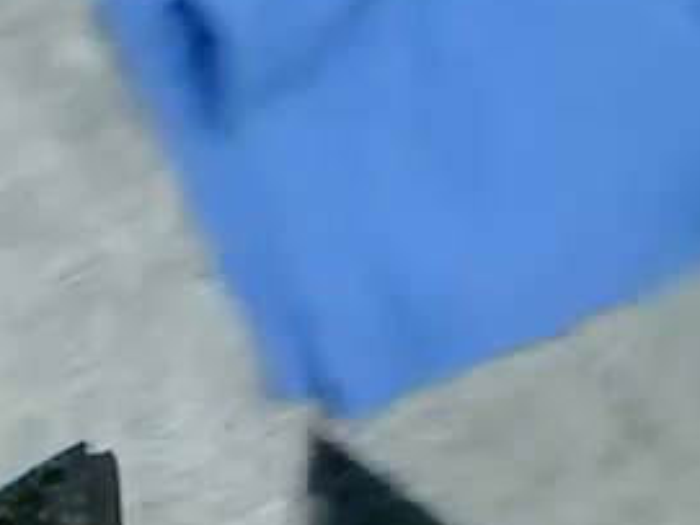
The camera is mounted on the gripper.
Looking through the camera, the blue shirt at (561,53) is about 0.241 m away.
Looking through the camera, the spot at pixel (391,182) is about 0.242 m away.
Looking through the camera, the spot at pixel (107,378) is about 0.242 m away.
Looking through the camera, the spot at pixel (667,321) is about 0.266 m away.
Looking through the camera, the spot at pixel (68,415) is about 0.242 m away.
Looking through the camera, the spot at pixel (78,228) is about 0.231 m away.
